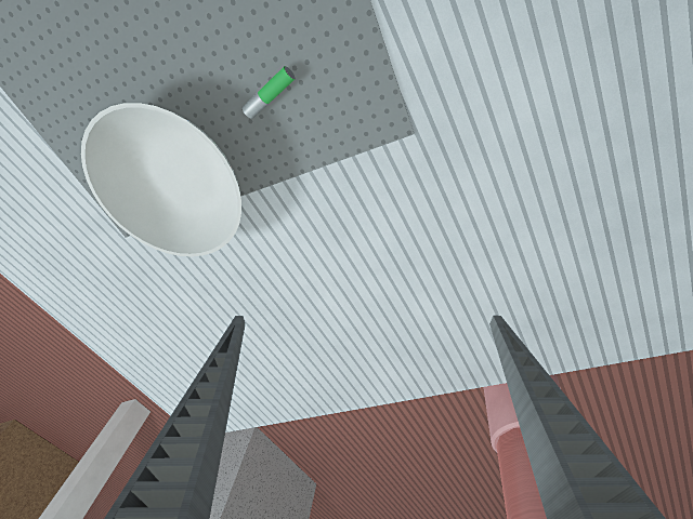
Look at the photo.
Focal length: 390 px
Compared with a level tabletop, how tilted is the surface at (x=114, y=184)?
51 deg
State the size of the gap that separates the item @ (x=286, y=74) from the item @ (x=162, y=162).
0.030 meters
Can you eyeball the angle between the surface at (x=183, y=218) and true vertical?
56 deg
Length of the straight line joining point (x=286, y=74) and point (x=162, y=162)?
0.135 meters
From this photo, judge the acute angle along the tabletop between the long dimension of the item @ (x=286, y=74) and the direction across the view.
39 deg
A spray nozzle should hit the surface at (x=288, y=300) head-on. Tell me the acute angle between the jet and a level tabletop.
90 deg
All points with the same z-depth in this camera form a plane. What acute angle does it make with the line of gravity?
53 deg
